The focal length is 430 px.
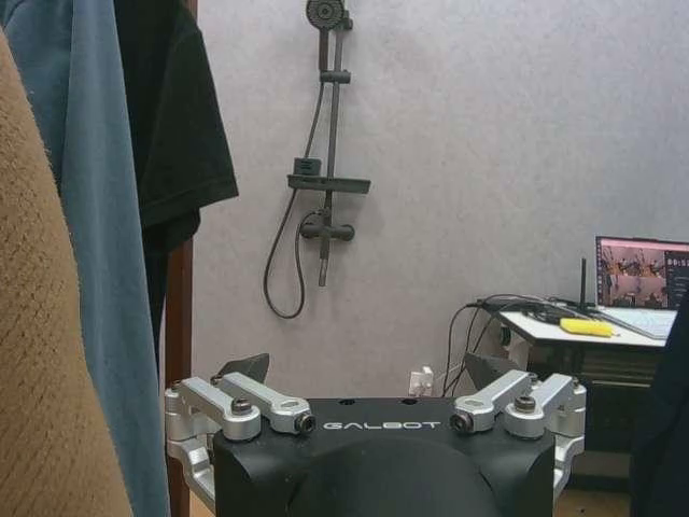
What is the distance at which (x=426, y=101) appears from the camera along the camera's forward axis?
1485mm

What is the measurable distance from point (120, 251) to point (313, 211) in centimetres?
118.8

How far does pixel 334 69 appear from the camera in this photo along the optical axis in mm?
1422

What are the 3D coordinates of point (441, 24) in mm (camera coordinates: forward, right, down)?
(1454, 327, -828)

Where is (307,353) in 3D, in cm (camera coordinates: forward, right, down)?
(159.3, -14.9, 33.6)

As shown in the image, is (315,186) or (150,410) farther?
(315,186)

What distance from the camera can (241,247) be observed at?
154.7 centimetres

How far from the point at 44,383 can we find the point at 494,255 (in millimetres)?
1524

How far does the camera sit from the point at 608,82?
4.830ft

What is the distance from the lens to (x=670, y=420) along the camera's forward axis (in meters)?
0.706

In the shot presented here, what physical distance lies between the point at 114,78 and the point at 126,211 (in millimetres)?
91

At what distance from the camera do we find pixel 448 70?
1.472 metres

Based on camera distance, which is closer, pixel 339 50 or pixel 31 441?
pixel 31 441

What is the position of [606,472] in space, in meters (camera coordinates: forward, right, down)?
(1.549, 0.954, 0.765)

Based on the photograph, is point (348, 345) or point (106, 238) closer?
point (106, 238)

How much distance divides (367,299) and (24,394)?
141.5 centimetres

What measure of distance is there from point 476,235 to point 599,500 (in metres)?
1.059

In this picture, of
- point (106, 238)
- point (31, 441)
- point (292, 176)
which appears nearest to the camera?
point (31, 441)

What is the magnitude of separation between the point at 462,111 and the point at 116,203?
4.607 ft

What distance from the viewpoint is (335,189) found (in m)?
1.411

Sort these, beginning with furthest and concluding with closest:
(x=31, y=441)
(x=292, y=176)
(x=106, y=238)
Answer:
1. (x=292, y=176)
2. (x=106, y=238)
3. (x=31, y=441)

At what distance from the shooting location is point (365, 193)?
1.441 m

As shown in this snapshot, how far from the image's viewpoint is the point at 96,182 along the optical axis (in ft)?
0.940
